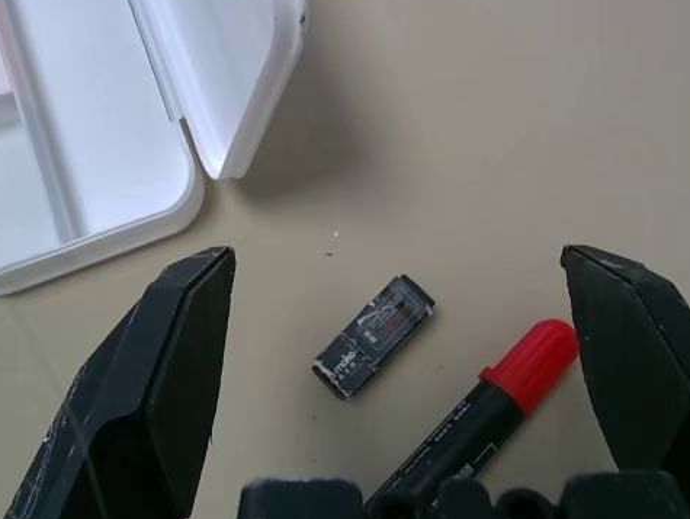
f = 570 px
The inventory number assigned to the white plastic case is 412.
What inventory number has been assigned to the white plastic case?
Inventory number 412

Please report the distance between the lens and the red marker at (480, 412). Give it in centimeters.
about 18.1 cm

depth of the small dark grey block at (374, 336)
Give it in centimeters.
about 19.0 cm

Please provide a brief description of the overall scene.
A small dark rectangular object with pale printing lies on a plain beige surface, near a marker pen. Part of a white plastic case is visible at the upper left. The dark jaws of a gripper extend into view from the left and right edges.

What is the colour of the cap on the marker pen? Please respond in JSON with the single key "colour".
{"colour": "red"}

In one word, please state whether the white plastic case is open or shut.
Open

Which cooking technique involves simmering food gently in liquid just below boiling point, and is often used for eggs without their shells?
Poaching

